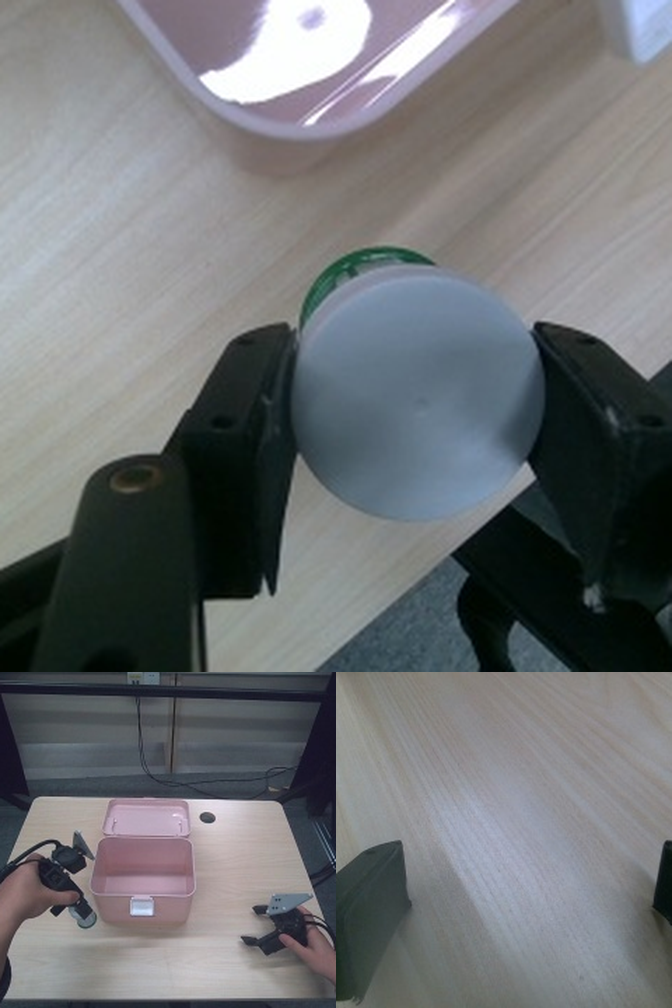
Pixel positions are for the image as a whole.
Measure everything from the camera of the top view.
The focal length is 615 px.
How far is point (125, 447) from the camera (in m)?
0.239
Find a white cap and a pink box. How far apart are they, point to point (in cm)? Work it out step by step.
White cap: at (419, 390), depth ~ 9.3 cm
Pink box: at (320, 68), depth ~ 22.7 cm
Difference in the image plane ~ 10.9 cm
Depth difference = 22.7 - 9.3 = 13.4 cm
Straight-line distance = sqrt(difference in the image plane**2 + depth difference**2) = sqrt(10.9**2 + 13.4**2) = 17.3 cm
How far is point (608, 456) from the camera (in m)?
0.075
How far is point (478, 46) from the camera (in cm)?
23.6
